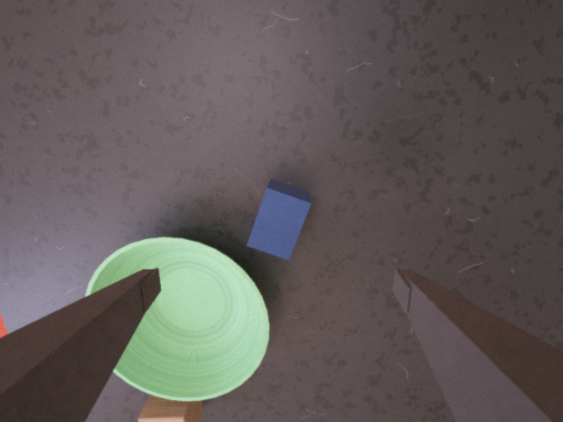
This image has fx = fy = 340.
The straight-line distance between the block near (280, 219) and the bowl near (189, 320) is 13.5 cm.
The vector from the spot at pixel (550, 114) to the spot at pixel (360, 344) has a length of 23.0 cm.
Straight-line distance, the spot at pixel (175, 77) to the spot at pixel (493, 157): 24.1 cm.
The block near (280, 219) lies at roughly 24.0 cm from the camera.
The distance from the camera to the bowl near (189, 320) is 30.2 cm.
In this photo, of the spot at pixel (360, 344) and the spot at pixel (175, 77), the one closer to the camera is the spot at pixel (175, 77).
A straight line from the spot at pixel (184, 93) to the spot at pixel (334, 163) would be 12.3 cm long.
